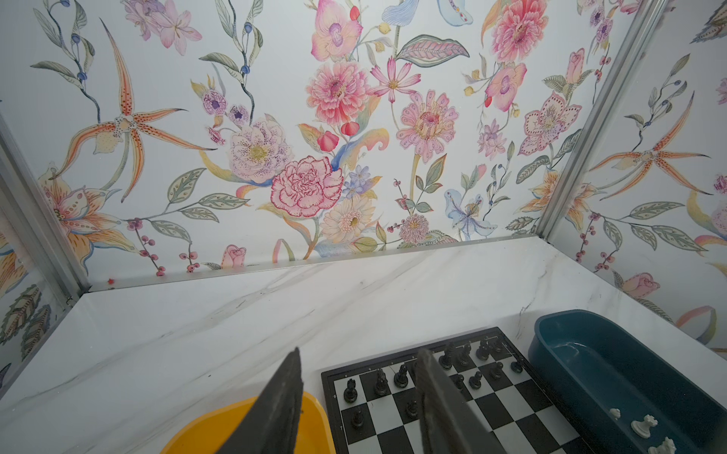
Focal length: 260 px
The board at (516,412) would linger in the frame longest under a pan in which direction, left or right?
Options: right | left
right
Moving the yellow tray at (203,436) away from the photo's centre by pushing: which side is the pusher on, right or left?
Options: right | left
right
Which way should the wrist camera pan, right or left, to bring the yellow tray at (203,436) to the middle of the image?
Options: right | left
left
